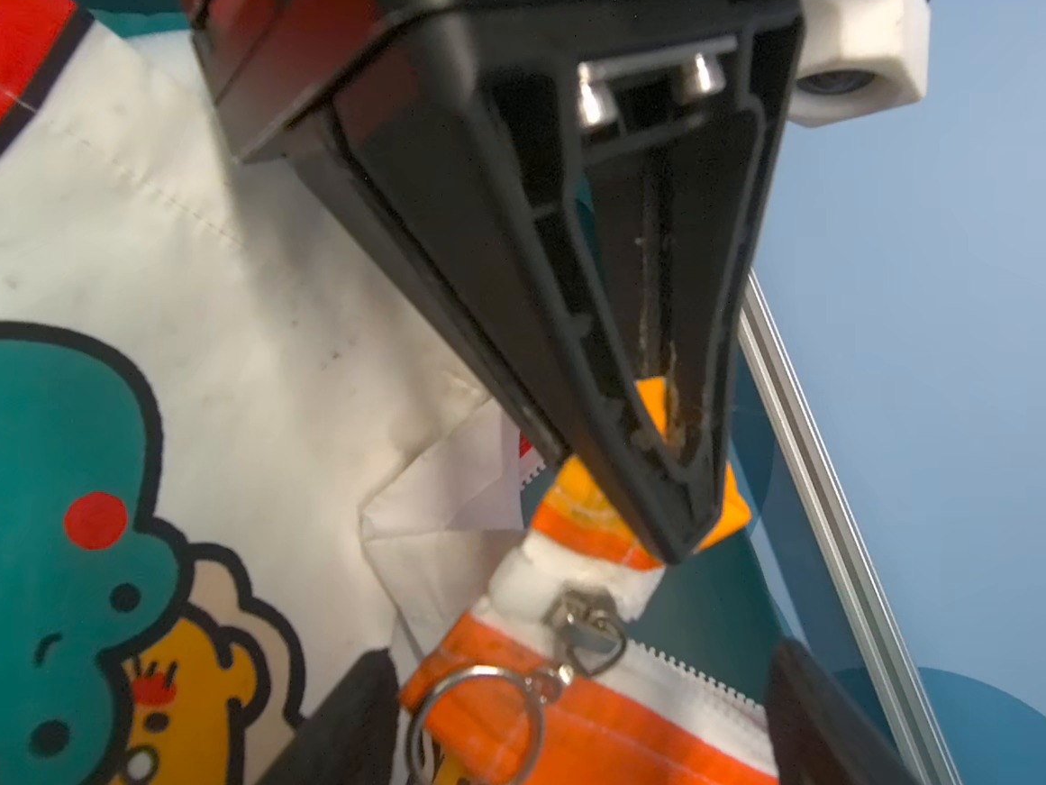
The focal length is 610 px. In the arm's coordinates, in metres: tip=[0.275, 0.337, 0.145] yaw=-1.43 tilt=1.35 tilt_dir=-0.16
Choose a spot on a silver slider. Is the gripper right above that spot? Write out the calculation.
Silver slider: pixel (580, 616)
Spot straight below the gripper: (434, 708)
Error right in the image ≈ 0.008 m
Error up in the image ≈ 0.011 m
Image right, in the arm's axes = (cos(yaw), sin(yaw)) = (cos(-1.43), sin(-1.43)) = (0.140, -0.990)
Image up, in the arm's axes = (-sin(yaw), cos(yaw)) = (0.990, 0.140)
Move = error right × image right + error up × image up = 0.008 × (0.140, -0.990) + 0.011 × (0.990, 0.140) = (0.012, -0.006) m
New position = tip + move = (0.275, 0.337) + (0.012, -0.006) = (0.287, 0.331) m
Distance to move = √(0.012² + (-0.006)²) = 0.013 m
Lined up (within 0.02 m)? 0.013 < 0.02, so yes
